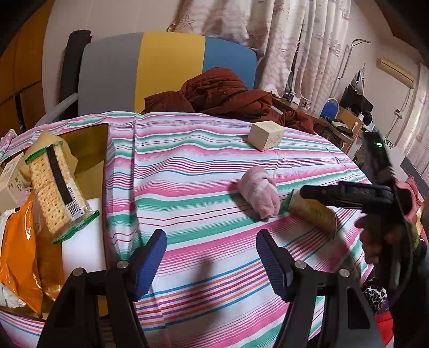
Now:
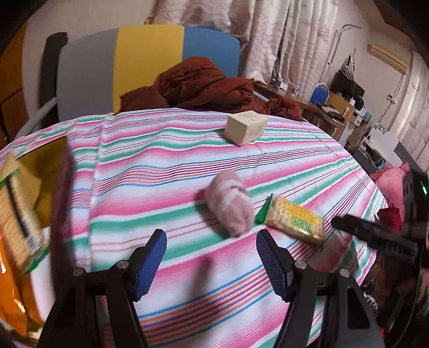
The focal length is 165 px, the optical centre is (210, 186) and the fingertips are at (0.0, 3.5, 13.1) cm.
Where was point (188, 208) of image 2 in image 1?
[223, 196]
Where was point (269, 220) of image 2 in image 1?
[292, 208]
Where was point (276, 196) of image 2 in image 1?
[296, 190]
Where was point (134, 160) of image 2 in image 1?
[171, 152]
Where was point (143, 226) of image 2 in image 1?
[185, 207]
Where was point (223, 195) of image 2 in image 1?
[256, 184]
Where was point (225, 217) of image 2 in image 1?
[258, 202]
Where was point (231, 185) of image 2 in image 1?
[262, 176]
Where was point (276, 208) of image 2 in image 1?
[297, 200]
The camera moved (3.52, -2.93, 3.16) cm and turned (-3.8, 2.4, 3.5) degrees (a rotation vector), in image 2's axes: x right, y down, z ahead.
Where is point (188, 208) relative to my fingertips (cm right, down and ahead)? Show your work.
In image 1: (223, 196)
Lens distortion: small
Without the rotation = (223, 196) rotated by (3.8, -2.4, -3.5) degrees = (216, 184)
Shift in x = 216 - 188 = 28 px
Pixels from centre = 216 - 210 = 6 px
Depth = (focal length * move right - pixels from centre * move ahead) / shift = (165 * 3.52 - 6 * 3.16) / 28 = (580.8 - 18.96) / 28 = 561.84 / 28 = 20.1 cm
Right of the camera = (x - centre x) * depth / focal length = (188 - 210) * 20.1 / 165 = -2.7 cm
Down from the camera = (y - centre y) * depth / focal length = (208 - 186) * 20.1 / 165 = 2.7 cm
From the fingertips = (right, down, depth) - fingertips = (-2.7, 2.7, 20.1) - (0.0, 3.5, 13.1) = (-2.7, -0.8, 7.0) cm
Is that point where the fingertips would close? no
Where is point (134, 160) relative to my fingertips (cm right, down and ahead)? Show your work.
In image 1: (171, 152)
Lens distortion: too large to triangulate
Depth ~ 22.4 cm
Right of the camera ~ -11.4 cm
Down from the camera ~ -4.0 cm
From the fingertips = (right, down, depth) - fingertips = (-11.4, -4.0, 22.4) - (0.0, 3.5, 13.1) = (-11.4, -7.5, 9.3) cm
Is that point where the fingertips would close? no
